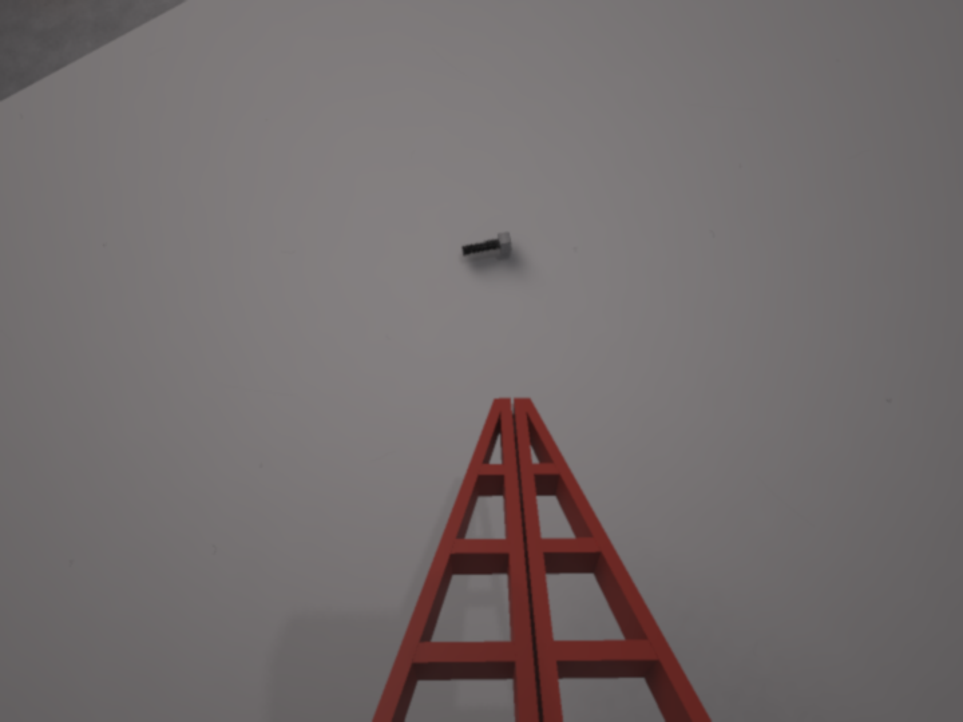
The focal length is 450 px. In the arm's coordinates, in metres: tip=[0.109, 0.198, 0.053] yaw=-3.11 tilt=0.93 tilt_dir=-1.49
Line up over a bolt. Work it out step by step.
Bolt: pixel (494, 244)
Spot straight below the gripper: (510, 425)
Offset right in the image: about -0.006 m
Offset up in the image: about 0.085 m
Image right, in the arm's axes = (cos(yaw), sin(yaw)) = (cos(-3.11), sin(-3.11)) = (-1.000, -0.032)
Image up, in the arm's axes = (-sin(yaw), cos(yaw)) = (0.032, -1.000)
Move = offset right * image right + offset up * image up = -0.006 * (-1.000, -0.032) + 0.085 * (0.032, -1.000) = (0.009, -0.085) m
New position = tip + move = (0.109, 0.198) + (0.009, -0.085) = (0.118, 0.113) m
Length of the move = sqrt(0.009^2 + (-0.085)^2) = 0.085 m
Lined up before moving (within 0.02 m)? 0.085 >= 0.02, so no
